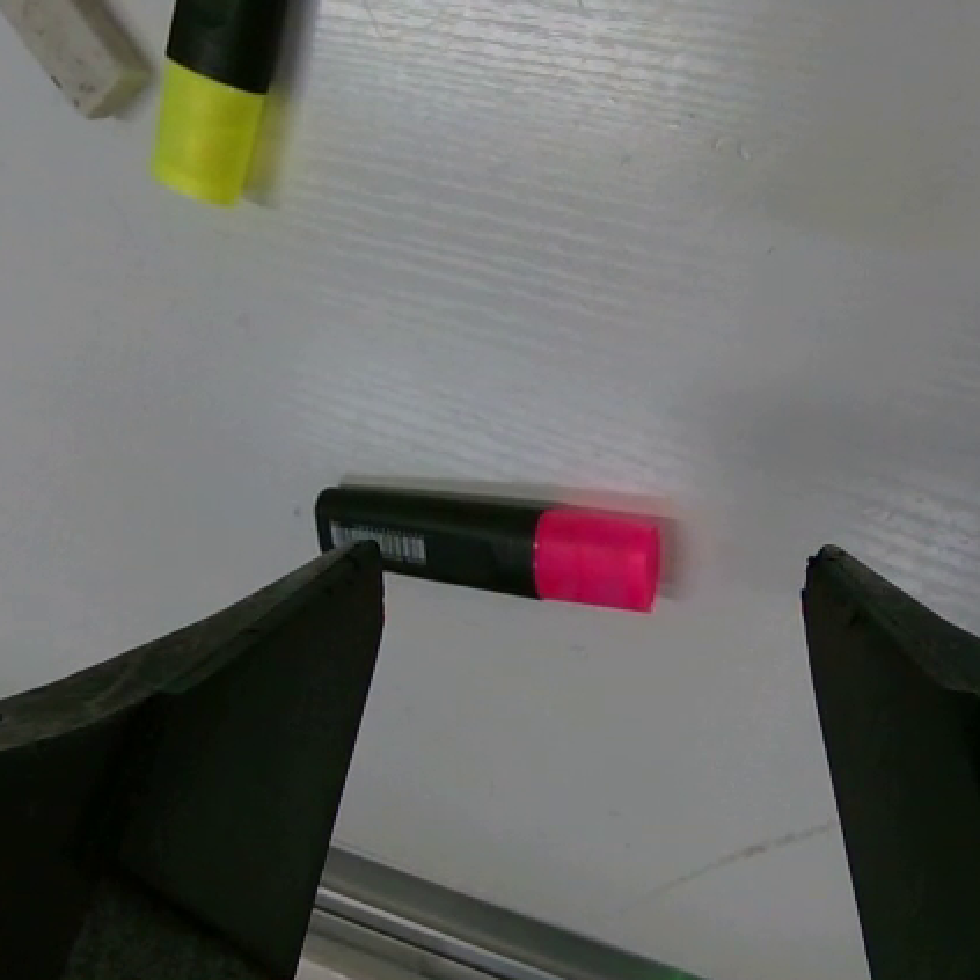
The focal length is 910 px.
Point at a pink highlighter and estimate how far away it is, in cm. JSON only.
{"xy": [545, 552], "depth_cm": 25.0}
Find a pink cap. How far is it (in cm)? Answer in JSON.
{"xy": [591, 557], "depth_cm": 24.7}
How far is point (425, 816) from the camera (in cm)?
32.2
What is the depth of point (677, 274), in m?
0.23
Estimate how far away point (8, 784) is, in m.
0.06
